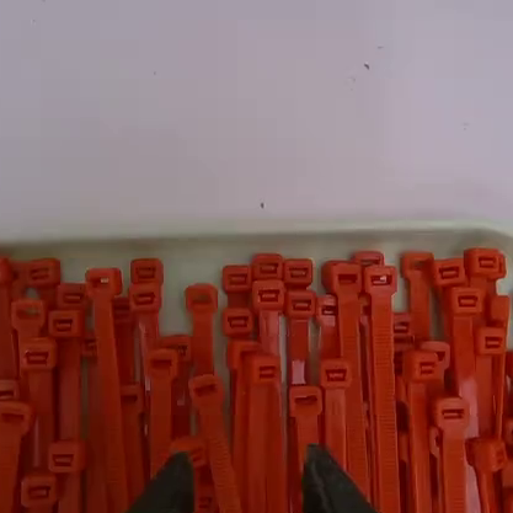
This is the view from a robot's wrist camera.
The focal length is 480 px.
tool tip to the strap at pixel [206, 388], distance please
roughly 5 cm

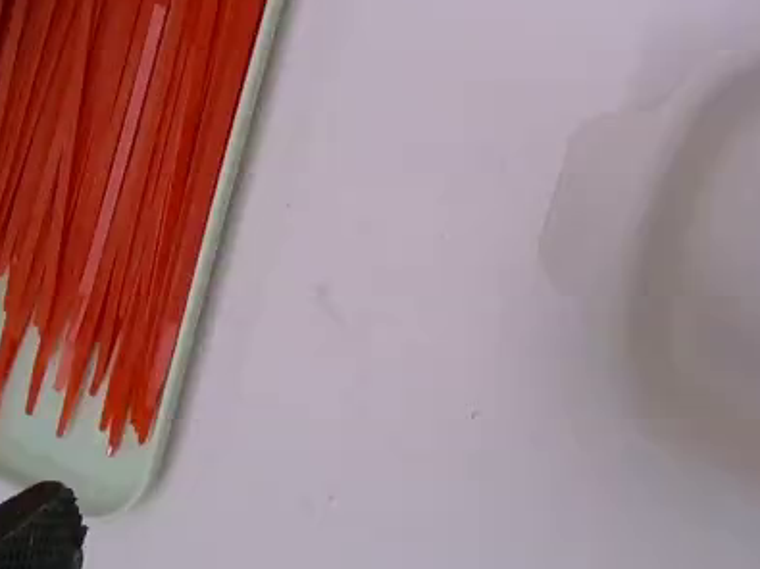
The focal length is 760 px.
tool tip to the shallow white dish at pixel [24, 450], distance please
roughly 32 cm

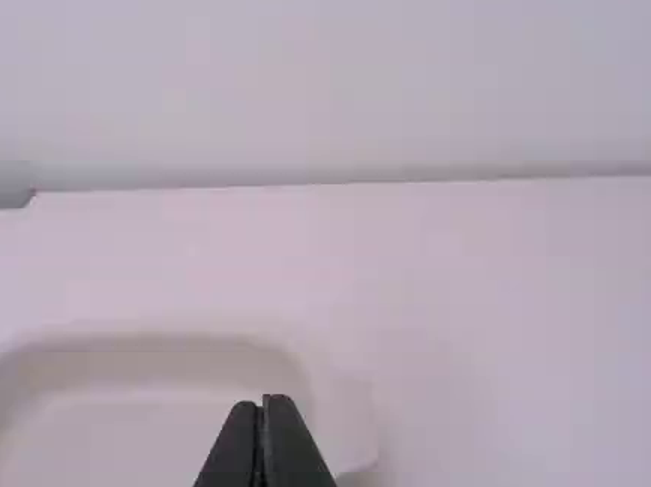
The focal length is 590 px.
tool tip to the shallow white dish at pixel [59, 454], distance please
roughly 26 cm

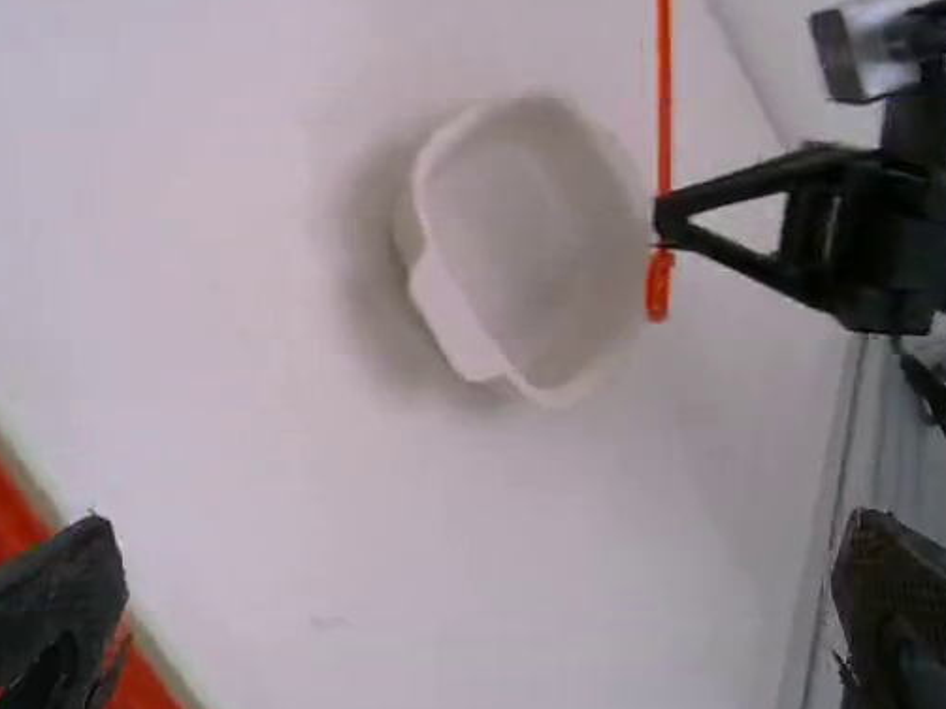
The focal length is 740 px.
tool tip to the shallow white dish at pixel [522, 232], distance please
roughly 34 cm

